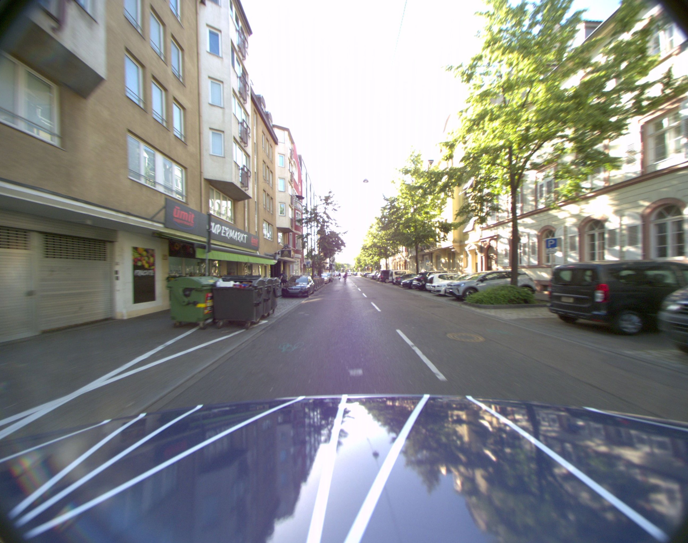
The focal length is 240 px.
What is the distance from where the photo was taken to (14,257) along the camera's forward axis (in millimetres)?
5652

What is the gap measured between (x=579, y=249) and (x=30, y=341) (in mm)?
21293

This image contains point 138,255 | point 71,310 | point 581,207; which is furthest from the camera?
point 581,207

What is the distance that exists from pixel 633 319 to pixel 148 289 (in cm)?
1452

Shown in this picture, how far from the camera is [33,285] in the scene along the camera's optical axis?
19.7 feet

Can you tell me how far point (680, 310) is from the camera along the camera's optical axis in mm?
4015

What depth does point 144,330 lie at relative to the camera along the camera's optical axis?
7.07 metres

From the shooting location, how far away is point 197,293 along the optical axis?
641cm

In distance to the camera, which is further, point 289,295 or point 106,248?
point 289,295

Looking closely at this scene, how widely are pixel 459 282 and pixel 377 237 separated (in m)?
29.3

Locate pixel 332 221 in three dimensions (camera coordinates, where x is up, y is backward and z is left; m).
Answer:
(7.32, -33.51, 1.80)

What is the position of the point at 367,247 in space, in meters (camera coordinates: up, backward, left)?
(4.70, -42.24, -3.85)

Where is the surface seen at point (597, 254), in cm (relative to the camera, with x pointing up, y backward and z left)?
(96, -1197, -1252)

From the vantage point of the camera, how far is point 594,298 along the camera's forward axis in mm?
5834

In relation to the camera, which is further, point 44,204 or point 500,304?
point 500,304

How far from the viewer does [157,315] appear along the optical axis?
9.46 meters

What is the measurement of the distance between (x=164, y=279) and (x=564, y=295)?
544 inches

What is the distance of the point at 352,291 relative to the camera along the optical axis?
72.3 ft

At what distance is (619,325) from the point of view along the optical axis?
562 centimetres

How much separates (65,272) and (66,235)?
1.06 m

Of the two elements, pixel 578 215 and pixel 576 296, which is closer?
pixel 576 296

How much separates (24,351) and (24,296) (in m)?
1.48

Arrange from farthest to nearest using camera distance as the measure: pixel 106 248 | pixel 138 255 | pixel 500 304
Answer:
1. pixel 500 304
2. pixel 138 255
3. pixel 106 248
